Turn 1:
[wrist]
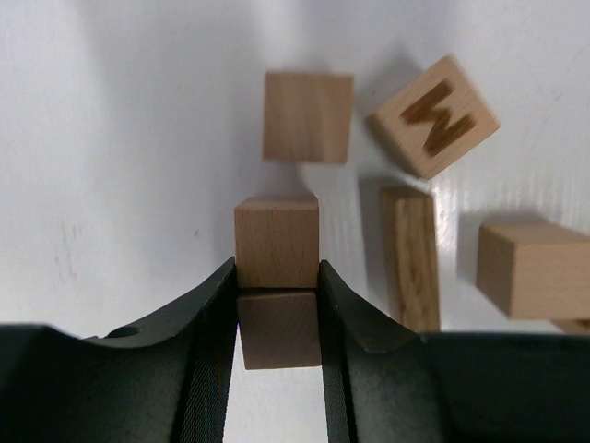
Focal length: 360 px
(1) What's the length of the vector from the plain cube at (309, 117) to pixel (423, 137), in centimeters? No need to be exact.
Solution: The Euclidean distance from the plain cube at (309, 117) to pixel (423, 137) measures 4 centimetres.
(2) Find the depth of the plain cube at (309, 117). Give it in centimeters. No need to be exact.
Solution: The camera is separated from the plain cube at (309, 117) by 12 centimetres.
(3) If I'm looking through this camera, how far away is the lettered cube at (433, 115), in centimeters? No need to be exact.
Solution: The lettered cube at (433, 115) is at a depth of 12 centimetres.
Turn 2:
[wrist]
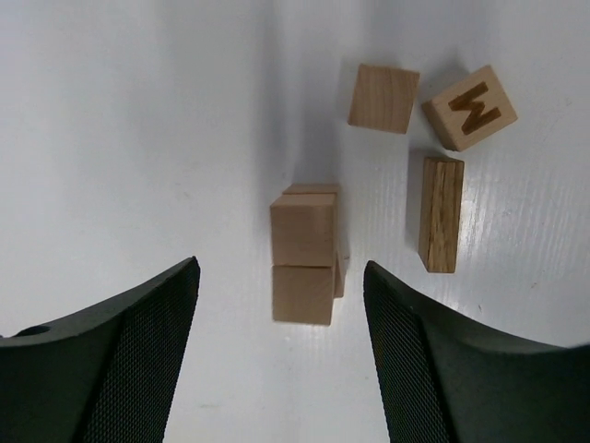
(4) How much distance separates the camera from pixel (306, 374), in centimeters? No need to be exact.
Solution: The distance between the lens and pixel (306, 374) is 26 centimetres.
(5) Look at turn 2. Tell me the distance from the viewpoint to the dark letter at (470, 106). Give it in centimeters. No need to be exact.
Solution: The camera sees the dark letter at (470, 106) at a depth of 17 centimetres.
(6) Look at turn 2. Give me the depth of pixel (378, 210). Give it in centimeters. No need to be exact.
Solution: Looking through the camera, pixel (378, 210) is about 22 centimetres away.
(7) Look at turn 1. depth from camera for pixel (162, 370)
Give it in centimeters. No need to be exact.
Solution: The range from the camera to pixel (162, 370) is 6 centimetres.
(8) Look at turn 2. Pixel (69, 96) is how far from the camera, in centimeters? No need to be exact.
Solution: The depth at pixel (69, 96) is 23 centimetres.
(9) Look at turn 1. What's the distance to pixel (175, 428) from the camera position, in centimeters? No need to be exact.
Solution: As far as I can tell, pixel (175, 428) is 7 centimetres from the camera.
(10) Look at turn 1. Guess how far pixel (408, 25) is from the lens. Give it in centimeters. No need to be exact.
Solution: The depth of pixel (408, 25) is 14 centimetres.
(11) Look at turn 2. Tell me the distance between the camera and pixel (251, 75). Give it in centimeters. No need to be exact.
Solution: Measured from the camera, pixel (251, 75) is 21 centimetres away.
